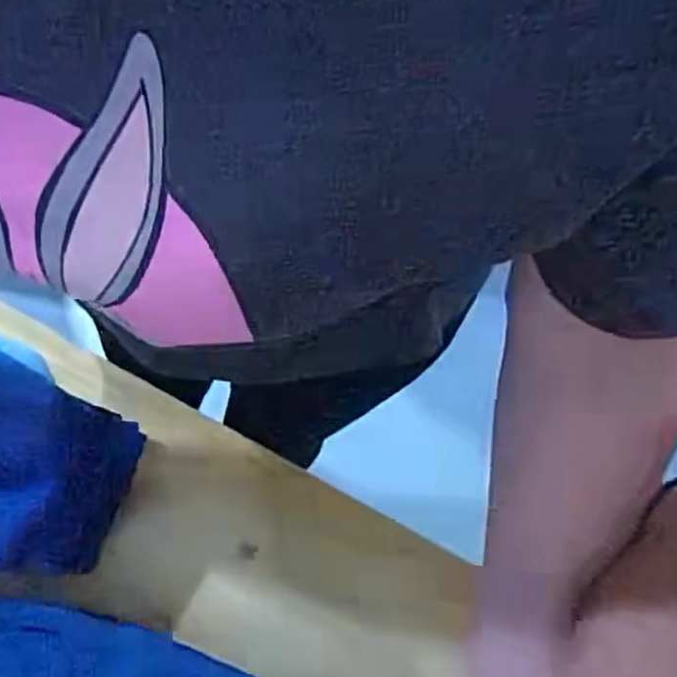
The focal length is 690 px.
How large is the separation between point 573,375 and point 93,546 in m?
0.395

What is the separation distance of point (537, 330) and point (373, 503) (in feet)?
1.036

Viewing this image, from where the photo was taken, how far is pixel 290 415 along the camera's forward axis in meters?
0.668

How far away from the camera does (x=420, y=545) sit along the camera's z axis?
64.5 cm

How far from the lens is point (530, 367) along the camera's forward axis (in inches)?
15.67

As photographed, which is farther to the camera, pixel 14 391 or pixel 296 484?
pixel 296 484

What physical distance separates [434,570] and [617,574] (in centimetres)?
26.9

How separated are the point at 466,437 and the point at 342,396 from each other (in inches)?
4.51

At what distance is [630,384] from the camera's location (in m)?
0.366

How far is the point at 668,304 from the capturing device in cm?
29.0

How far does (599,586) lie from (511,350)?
0.132 m

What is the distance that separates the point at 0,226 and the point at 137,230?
0.056m

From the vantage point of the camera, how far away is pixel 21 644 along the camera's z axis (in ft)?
1.679

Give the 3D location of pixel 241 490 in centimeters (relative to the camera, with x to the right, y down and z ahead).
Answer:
(-9.7, 14.8, 65.3)

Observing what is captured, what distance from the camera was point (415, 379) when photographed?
64.6cm

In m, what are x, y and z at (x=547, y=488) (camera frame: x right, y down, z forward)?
(0.104, 0.081, 0.393)

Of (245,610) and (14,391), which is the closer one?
(14,391)

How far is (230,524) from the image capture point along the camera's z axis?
64.0 cm

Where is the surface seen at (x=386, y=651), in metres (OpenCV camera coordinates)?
(0.037, 0.276, 0.612)

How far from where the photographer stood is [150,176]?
0.679 ft
